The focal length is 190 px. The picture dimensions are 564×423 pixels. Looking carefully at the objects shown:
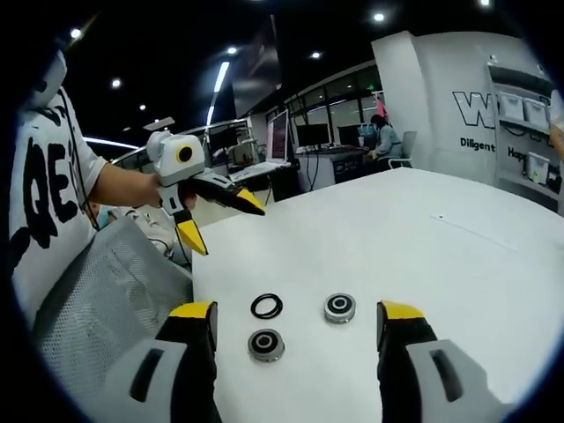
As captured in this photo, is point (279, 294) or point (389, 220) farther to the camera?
point (389, 220)

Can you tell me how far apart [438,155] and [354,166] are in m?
1.16

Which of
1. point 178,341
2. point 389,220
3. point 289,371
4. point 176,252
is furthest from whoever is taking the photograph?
point 176,252

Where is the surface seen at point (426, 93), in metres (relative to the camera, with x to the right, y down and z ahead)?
(1.544, -1.391, 1.330)

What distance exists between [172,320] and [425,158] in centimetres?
241.3

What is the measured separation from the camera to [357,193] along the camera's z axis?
0.64 m

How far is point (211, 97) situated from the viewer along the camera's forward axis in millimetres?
3146

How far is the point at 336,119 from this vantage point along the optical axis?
3.43 meters

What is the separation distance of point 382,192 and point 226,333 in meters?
0.64

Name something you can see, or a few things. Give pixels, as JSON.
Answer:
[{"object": "ring", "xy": [266, 306]}, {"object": "mesh chair", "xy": [115, 292]}]

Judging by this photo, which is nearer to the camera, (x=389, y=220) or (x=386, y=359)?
(x=386, y=359)

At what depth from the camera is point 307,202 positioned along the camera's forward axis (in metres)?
0.64

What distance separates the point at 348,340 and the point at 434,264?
8.16 inches

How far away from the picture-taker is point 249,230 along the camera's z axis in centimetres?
50.5

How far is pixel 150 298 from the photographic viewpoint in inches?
7.76

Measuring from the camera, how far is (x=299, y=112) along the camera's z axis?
4.14 m

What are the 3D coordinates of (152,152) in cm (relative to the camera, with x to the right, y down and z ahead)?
(-19.3, -9.1, 19.9)

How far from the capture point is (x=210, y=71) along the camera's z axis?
7.565 feet
